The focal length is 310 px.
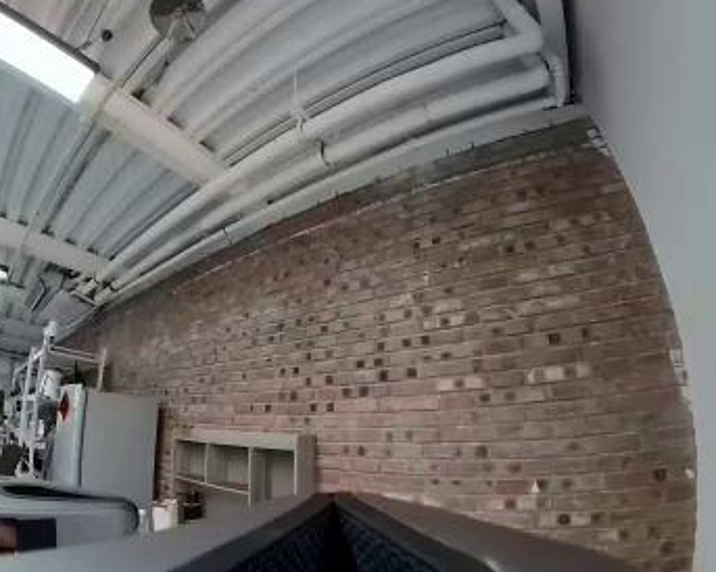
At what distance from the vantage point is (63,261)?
7.563 ft

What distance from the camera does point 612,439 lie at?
0.759m

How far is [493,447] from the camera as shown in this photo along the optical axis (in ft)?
3.000

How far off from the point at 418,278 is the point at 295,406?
0.772 meters

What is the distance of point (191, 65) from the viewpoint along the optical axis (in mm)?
1302

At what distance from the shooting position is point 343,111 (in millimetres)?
1210

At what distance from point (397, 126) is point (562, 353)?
105.3 centimetres

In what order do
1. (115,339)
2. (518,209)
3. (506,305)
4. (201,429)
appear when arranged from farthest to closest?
(115,339)
(201,429)
(518,209)
(506,305)

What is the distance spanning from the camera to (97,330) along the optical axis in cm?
290.1

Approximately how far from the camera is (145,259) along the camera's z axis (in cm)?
206.3

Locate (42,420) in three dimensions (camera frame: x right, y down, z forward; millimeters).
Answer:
(-2632, 1012, 1756)

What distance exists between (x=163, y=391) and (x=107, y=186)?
1.515 m

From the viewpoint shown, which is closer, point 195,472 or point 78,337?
point 195,472

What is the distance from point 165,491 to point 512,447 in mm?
1983

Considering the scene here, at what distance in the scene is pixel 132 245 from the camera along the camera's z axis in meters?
1.907

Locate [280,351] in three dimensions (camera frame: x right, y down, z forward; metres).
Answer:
(-0.374, 0.314, 1.478)

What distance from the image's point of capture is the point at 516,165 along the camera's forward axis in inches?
50.13

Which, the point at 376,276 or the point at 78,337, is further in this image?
the point at 78,337

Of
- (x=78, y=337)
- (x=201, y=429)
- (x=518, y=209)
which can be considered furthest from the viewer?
(x=78, y=337)

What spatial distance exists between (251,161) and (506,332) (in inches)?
51.01

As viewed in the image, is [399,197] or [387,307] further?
[399,197]

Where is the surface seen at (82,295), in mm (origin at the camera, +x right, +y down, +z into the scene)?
(-2669, -11, 2472)

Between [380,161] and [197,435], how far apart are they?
1591mm
